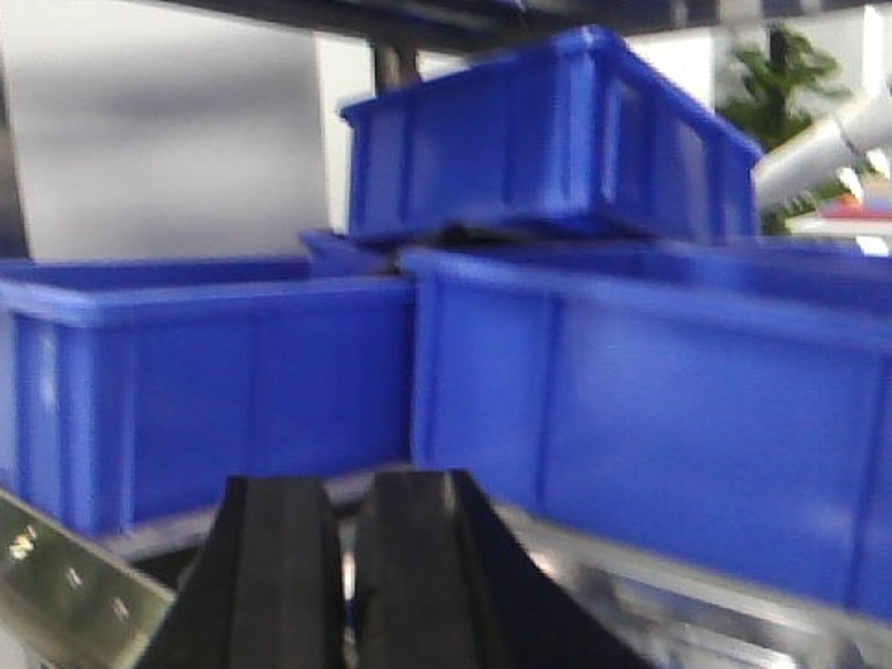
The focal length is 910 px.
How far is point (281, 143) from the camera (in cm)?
127.4
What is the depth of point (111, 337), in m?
0.595
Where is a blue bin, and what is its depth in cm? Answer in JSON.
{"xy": [562, 135], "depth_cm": 88.3}
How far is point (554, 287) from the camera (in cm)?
61.3
